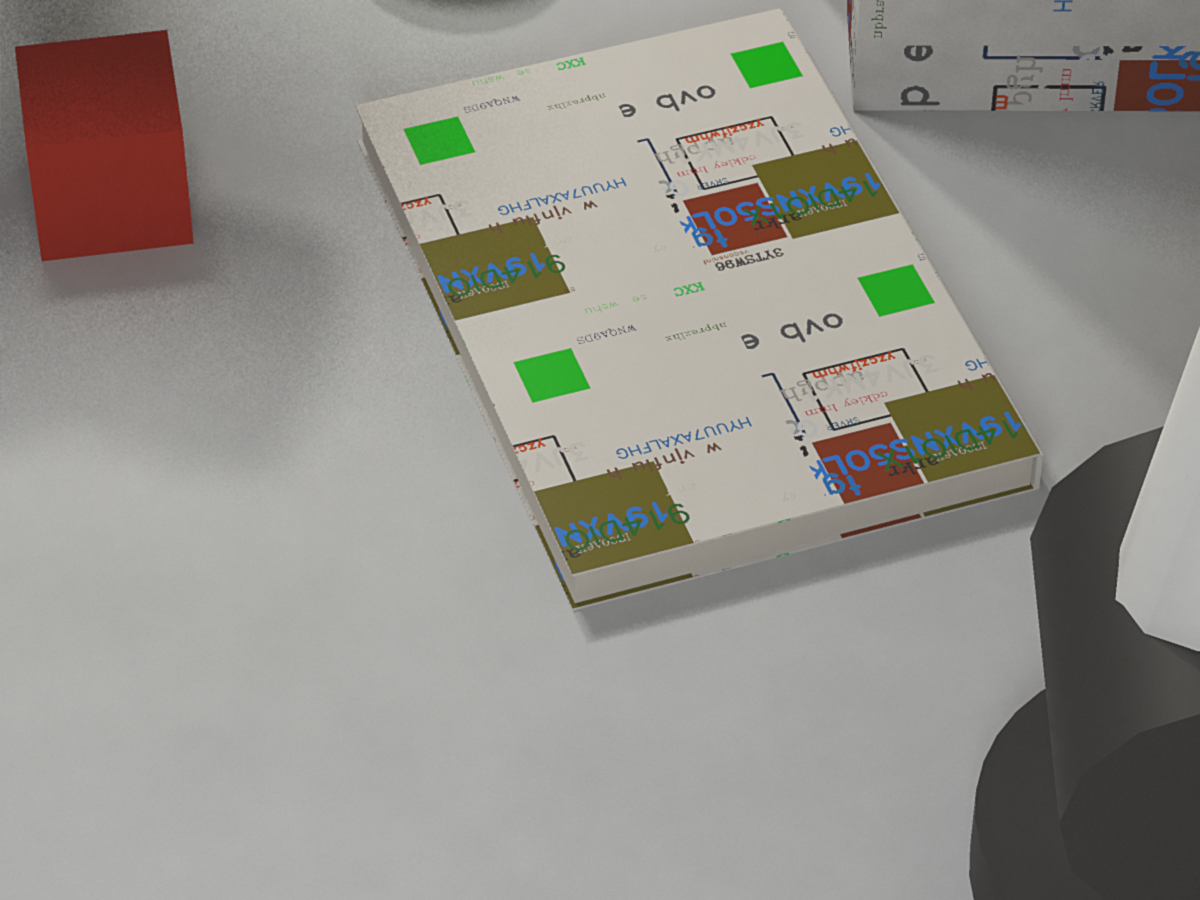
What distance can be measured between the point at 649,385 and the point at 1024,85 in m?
0.205

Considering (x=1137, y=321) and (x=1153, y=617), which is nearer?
(x=1153, y=617)

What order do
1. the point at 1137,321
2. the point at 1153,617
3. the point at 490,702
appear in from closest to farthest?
1. the point at 1153,617
2. the point at 490,702
3. the point at 1137,321

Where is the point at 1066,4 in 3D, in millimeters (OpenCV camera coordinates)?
(162, -155, 1413)

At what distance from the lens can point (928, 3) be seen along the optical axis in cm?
141.3

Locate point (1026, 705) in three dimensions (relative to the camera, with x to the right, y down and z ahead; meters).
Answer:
(0.128, 0.077, 1.216)

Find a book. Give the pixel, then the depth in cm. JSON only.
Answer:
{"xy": [690, 307], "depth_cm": 135.6}

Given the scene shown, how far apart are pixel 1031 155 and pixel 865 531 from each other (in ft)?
0.634

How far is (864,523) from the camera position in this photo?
130.7 centimetres

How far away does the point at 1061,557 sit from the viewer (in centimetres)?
114.2

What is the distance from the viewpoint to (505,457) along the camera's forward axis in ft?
4.364

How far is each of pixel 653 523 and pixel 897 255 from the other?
149 millimetres

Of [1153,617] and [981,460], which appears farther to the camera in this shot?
[981,460]

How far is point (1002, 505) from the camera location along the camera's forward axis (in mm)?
1317

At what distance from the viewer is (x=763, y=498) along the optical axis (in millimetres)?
1295

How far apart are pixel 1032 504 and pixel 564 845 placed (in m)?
0.206

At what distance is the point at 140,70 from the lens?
4.544 ft

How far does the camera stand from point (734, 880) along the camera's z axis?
121.1 centimetres
